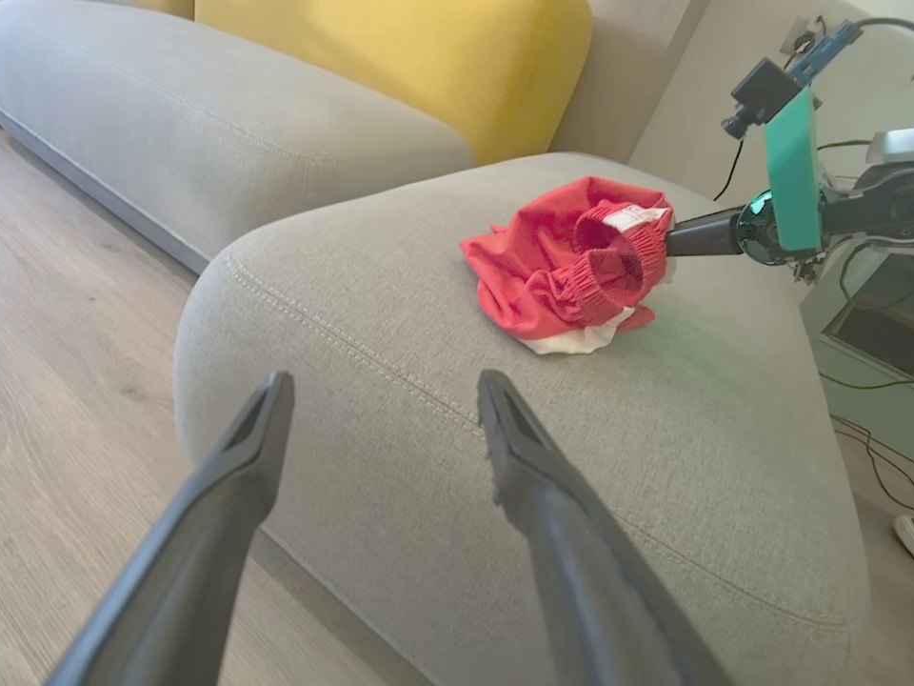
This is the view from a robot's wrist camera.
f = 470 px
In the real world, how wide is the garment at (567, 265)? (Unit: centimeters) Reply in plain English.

My estimate is 14.4 centimeters.

